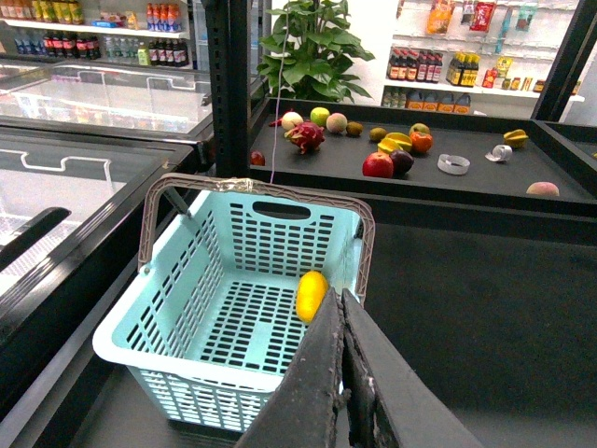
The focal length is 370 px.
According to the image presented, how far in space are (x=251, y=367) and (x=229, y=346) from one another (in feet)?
0.181

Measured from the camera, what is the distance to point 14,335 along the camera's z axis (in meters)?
0.433

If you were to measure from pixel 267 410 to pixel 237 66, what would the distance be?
906 millimetres

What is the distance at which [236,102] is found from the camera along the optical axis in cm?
90.5

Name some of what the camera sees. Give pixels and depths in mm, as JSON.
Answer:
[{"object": "yellow mango", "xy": [311, 293], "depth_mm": 662}]

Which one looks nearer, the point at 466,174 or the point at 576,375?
the point at 576,375

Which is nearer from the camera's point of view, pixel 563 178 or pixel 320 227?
pixel 320 227

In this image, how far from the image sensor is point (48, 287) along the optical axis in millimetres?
497

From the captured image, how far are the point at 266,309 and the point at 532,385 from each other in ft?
1.527

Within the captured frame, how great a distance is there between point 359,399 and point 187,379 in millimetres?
367

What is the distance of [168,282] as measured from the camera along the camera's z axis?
0.528 m

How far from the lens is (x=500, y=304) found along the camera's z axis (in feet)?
2.470

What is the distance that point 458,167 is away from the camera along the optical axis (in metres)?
1.284

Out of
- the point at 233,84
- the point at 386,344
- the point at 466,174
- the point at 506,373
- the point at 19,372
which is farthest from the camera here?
the point at 466,174

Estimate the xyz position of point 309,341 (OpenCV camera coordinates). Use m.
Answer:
(0.002, 0.023, 0.076)

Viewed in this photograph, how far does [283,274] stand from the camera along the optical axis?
76.6 cm

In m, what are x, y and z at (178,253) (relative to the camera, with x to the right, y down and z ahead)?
(-0.178, 0.036, 0.554)

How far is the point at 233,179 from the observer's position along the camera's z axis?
1.482ft
